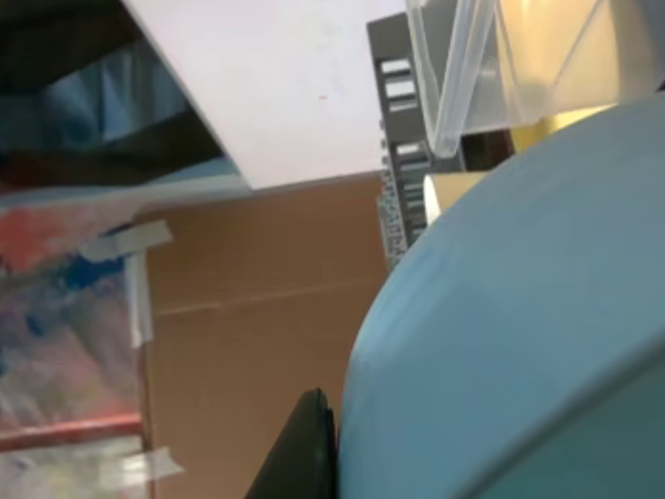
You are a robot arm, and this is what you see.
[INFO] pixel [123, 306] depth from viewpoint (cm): 136.0
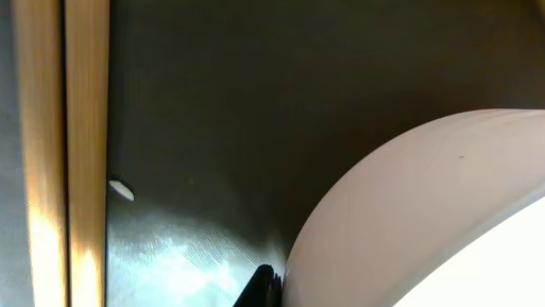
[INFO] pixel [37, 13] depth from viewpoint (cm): 6.7
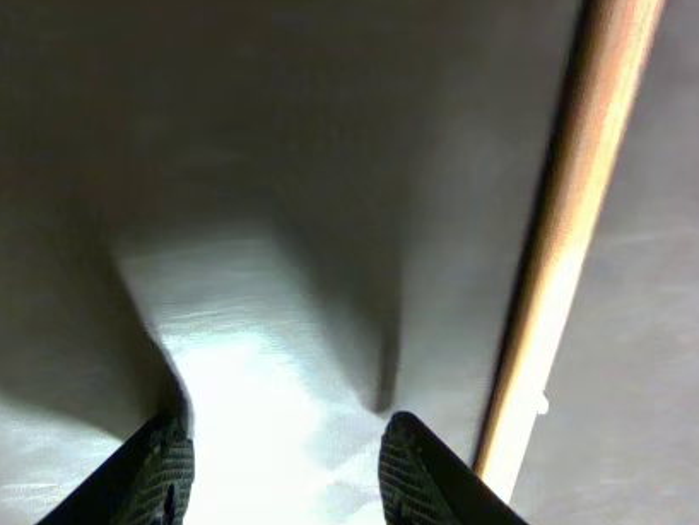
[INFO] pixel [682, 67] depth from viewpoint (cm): 8.5
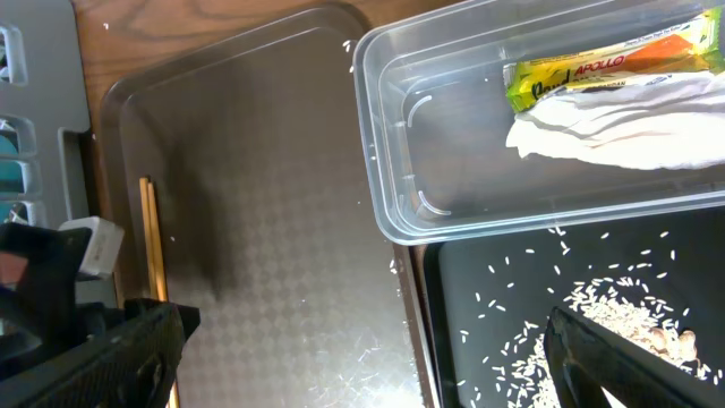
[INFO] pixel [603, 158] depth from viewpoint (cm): 25.6
